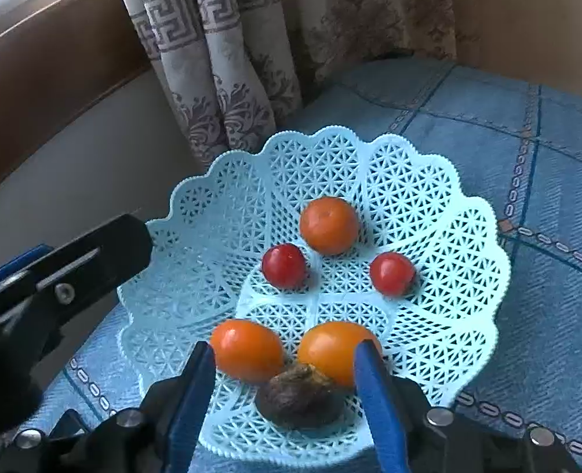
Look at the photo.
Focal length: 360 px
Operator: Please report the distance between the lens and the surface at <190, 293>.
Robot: 22.9 centimeters
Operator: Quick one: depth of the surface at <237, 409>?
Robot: 16.6 centimeters
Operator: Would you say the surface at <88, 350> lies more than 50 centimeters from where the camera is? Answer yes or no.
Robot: no
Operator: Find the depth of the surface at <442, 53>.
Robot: 62.0 centimeters
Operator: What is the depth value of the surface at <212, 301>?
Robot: 23.3 centimeters
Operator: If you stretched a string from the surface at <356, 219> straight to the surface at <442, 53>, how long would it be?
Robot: 60.1 centimeters
